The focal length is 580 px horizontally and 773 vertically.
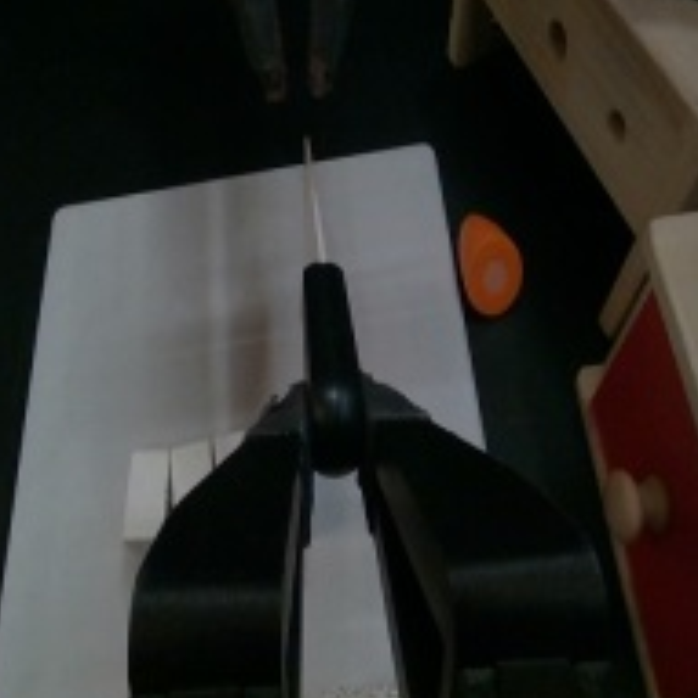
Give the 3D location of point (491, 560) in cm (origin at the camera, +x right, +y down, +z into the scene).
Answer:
(1.8, 2.1, 7.6)

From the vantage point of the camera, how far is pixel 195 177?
0.406 metres

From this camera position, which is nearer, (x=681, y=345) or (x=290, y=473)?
(x=290, y=473)

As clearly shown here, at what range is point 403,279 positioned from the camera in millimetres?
361

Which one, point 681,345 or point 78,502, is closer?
point 681,345

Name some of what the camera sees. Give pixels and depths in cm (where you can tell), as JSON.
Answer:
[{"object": "sushi", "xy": [188, 484]}, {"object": "white board", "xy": [166, 316], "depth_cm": 36.3}, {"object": "knife", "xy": [323, 345]}]

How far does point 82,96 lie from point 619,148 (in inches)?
15.53

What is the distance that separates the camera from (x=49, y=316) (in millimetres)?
369

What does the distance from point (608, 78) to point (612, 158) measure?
2.9 centimetres

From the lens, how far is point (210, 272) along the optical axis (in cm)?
37.2

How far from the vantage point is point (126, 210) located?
399 mm

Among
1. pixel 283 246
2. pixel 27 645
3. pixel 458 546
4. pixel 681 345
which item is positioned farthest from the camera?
pixel 283 246

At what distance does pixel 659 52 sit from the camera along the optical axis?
9.57 inches

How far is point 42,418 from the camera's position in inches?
13.38

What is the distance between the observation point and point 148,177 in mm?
410

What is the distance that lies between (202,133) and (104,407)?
17.3cm

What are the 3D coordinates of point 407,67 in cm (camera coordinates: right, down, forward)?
(4.3, -15.9, 43.4)

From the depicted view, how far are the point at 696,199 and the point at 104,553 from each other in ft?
1.025
